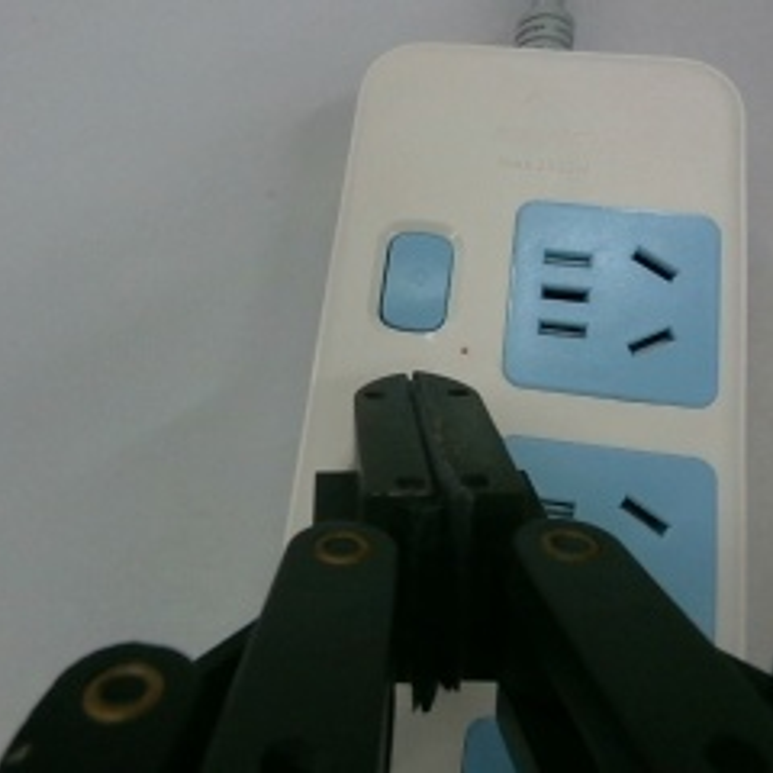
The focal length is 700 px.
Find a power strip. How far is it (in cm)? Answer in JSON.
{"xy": [542, 268], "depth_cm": 11.9}
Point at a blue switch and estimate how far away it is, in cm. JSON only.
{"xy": [417, 272], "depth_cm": 12.1}
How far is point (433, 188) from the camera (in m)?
0.125
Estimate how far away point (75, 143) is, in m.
0.167
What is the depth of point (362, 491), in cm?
7.7
